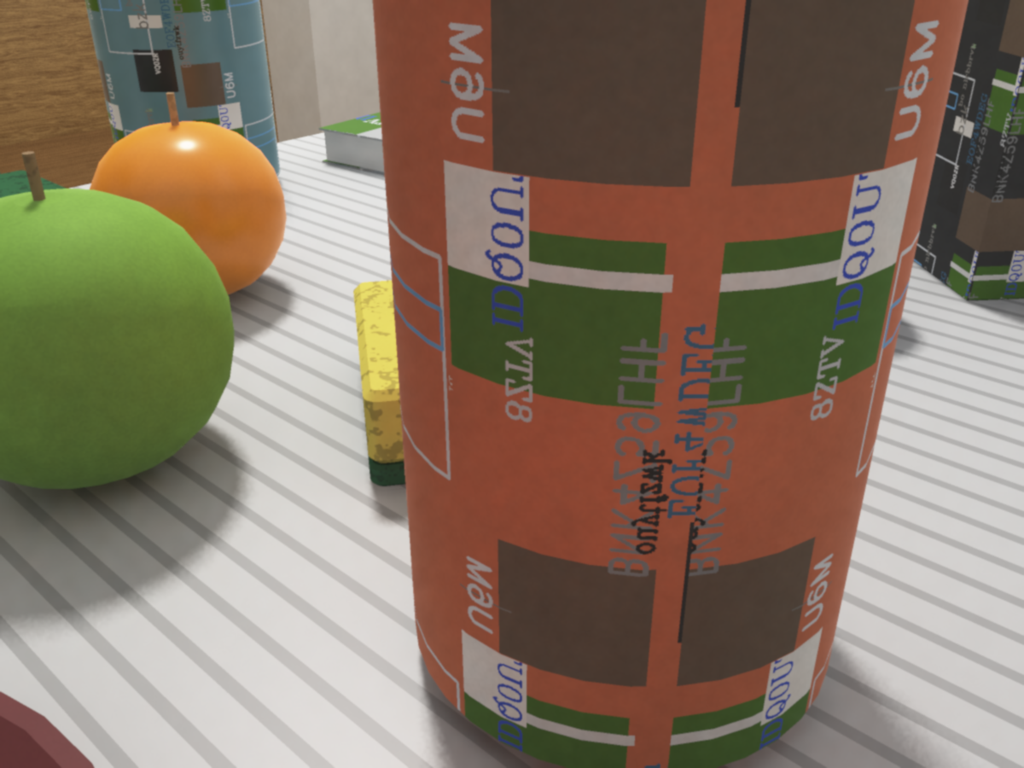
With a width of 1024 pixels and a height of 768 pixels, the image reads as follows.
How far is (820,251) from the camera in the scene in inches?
4.21

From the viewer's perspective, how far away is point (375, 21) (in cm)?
11.9

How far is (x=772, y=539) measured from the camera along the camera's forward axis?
126 mm

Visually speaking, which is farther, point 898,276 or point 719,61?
point 898,276

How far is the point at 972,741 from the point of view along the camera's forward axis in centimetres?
15.7

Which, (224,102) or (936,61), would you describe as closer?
(936,61)

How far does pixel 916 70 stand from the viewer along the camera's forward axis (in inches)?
4.07

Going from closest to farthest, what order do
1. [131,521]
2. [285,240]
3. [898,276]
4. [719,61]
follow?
[719,61]
[898,276]
[131,521]
[285,240]

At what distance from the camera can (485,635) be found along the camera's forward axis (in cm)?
14.1

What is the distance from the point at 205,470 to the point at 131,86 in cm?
23.5

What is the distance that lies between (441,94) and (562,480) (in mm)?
50

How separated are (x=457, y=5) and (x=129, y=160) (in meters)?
0.22

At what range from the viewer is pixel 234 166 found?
29.8 cm

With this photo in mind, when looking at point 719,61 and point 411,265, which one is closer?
point 719,61

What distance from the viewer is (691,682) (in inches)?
5.31

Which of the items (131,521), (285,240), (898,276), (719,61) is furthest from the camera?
(285,240)

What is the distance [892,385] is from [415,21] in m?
0.21

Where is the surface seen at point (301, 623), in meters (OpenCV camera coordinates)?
(-0.041, 0.047, 0.183)

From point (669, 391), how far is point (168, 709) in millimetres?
110

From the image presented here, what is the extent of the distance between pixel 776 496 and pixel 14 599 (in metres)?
0.15

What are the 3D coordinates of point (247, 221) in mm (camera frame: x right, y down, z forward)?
(-85, -52, 300)

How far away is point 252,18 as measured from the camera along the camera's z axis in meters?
0.40

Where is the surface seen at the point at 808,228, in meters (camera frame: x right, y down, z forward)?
(0.033, -0.017, 0.105)
